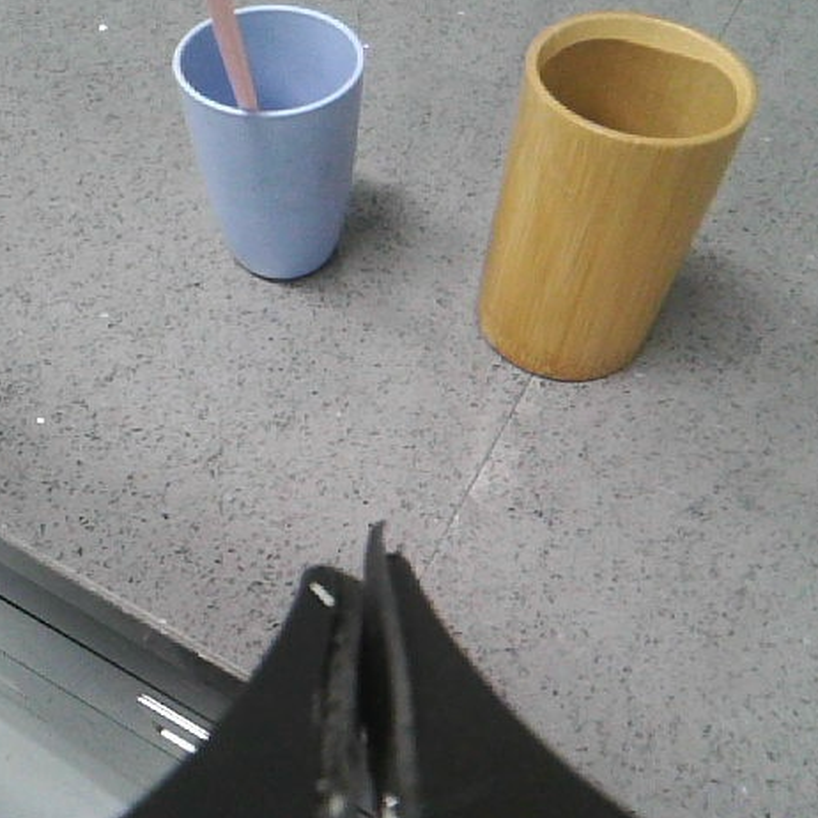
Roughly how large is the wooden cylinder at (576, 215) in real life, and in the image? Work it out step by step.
Real size ≈ 14.8 cm
Endpoints: (510, 359), (667, 22)
Apparent size = √((667 − 510)² + (359 − 22)²) = 372 px
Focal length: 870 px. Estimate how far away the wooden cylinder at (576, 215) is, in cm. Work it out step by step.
Distance from the camera = focal length × real size / apparent size = 870 × 14.8 / 372 = 34.6 cm
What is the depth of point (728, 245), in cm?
45.1
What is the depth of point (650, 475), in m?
0.368
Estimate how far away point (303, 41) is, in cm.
39.0
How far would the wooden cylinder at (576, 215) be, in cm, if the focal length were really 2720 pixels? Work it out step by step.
Distance from the camera = focal length × real size / apparent size = 2720 × 14.8 / 372 = 108.2 cm
